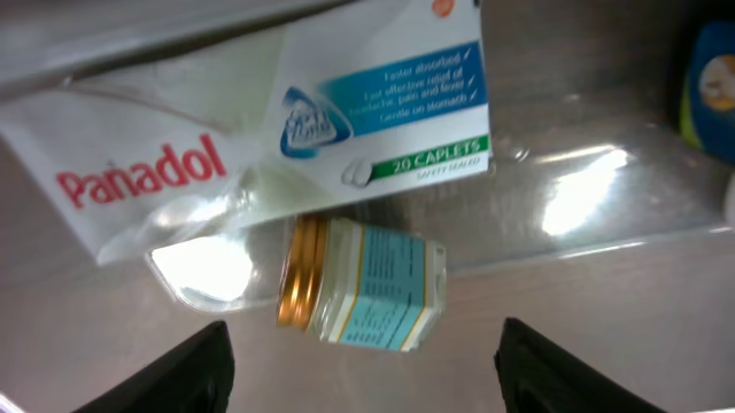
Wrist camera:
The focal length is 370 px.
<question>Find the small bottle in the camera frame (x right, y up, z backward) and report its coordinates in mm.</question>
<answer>(-2, -22, -114)</answer>
